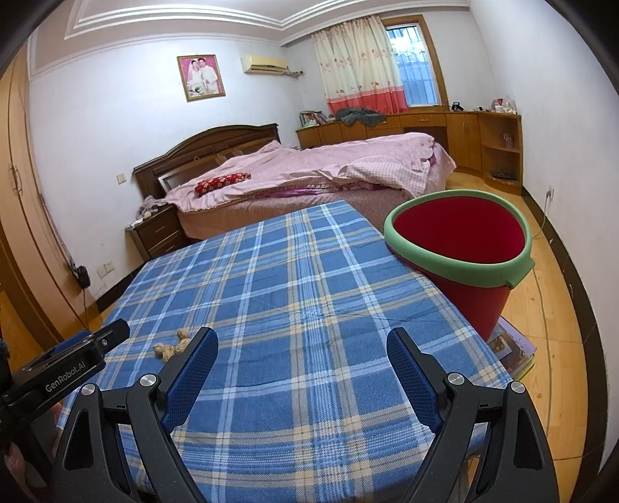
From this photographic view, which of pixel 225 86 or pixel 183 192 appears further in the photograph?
pixel 225 86

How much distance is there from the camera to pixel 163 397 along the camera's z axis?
0.061 metres

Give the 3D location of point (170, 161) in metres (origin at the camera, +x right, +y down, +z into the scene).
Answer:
(-1.317, -1.018, 1.945)

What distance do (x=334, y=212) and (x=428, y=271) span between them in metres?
0.293

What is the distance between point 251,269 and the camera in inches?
15.08

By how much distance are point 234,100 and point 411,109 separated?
2.410 m

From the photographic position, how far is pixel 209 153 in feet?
7.471

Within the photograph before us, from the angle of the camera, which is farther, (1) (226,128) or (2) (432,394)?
(1) (226,128)

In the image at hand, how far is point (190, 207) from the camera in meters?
1.670

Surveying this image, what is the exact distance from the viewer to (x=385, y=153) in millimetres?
1234

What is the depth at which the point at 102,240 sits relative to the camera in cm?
154.0

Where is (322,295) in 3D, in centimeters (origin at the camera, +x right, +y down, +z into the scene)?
(2.2, 3.6, 28.3)

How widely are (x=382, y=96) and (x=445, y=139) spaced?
109.6cm

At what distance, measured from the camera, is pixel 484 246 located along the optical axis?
36.1 cm

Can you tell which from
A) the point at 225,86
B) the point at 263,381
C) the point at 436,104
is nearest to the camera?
the point at 263,381

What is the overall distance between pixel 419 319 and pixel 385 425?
0.359ft

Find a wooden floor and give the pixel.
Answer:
[557,333]

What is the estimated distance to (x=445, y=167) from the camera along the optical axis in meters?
1.704
